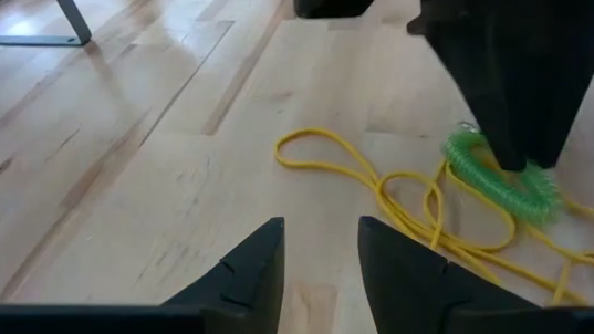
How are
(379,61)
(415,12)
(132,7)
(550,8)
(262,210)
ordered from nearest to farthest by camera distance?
(550,8), (262,210), (379,61), (415,12), (132,7)

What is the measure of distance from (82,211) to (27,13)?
37.9 cm

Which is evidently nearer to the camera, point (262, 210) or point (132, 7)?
point (262, 210)

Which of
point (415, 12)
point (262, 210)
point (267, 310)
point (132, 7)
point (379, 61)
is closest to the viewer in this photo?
point (267, 310)

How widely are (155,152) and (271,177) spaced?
76 millimetres

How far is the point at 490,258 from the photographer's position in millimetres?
135

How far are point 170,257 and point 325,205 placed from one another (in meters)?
0.072

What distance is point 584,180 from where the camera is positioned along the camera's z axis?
0.510 feet

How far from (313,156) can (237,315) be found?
14.2 cm

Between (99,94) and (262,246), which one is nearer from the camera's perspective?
(262,246)

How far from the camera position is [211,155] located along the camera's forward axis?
0.653 ft

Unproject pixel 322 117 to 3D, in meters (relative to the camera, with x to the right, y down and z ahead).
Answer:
(0.015, -0.029, 0.210)

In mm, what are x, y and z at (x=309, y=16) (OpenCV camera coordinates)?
(5, -68, 160)

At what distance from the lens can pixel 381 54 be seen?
0.252 metres

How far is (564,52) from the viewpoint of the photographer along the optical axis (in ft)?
0.441

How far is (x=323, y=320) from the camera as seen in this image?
0.125 m

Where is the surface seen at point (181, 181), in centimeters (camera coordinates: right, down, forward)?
(-6.0, 0.8, 18.7)

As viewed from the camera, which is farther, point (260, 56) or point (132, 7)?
point (132, 7)

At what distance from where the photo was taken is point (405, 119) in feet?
0.657

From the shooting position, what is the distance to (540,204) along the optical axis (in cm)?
14.0

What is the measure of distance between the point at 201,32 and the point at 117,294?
243 millimetres

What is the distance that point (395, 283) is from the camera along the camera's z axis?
0.079m

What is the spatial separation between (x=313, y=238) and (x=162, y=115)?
14.0cm
